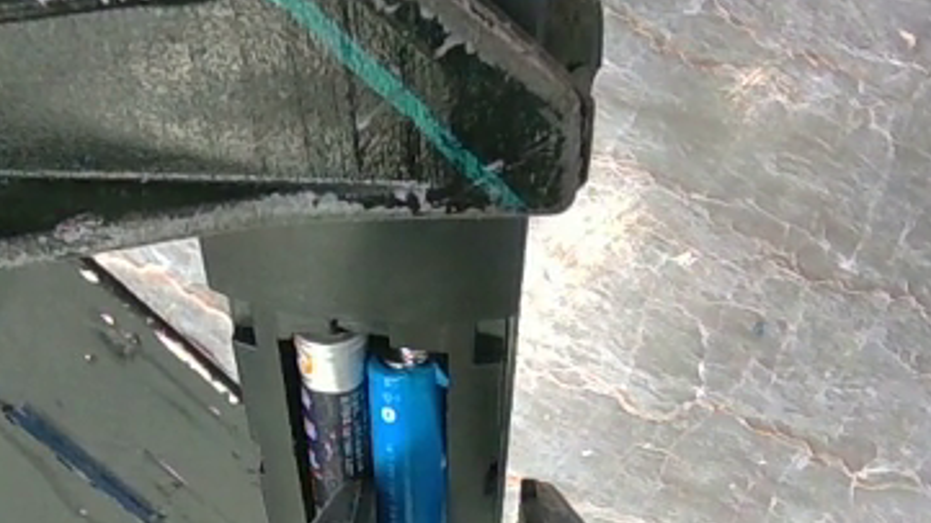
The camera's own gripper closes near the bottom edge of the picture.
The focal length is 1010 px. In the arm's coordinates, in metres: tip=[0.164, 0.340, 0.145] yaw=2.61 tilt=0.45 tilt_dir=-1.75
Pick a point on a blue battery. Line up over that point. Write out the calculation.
Blue battery: at (406, 385)
Spot straight below the gripper: (446, 498)
Error right in the picture ~ -0.003 m
Error up in the picture ~ 0.025 m
Picture right, in the arm's axes = (cos(yaw), sin(yaw)) = (cos(2.61), sin(2.61)) = (-0.862, 0.507)
Picture up, in the arm's axes = (-sin(yaw), cos(yaw)) = (-0.507, -0.862)
Move = error right * picture right + error up * picture up = -0.003 * (-0.862, 0.507) + 0.025 * (-0.507, -0.862) = (-0.010, -0.023) m
New position = tip + move = (0.164, 0.340) + (-0.010, -0.023) = (0.154, 0.317) m
Length of the move = sqrt((-0.010)**2 + (-0.023)**2) = 0.025 m
Already lined up (within 0.02 m)? 0.025 >= 0.02, so no
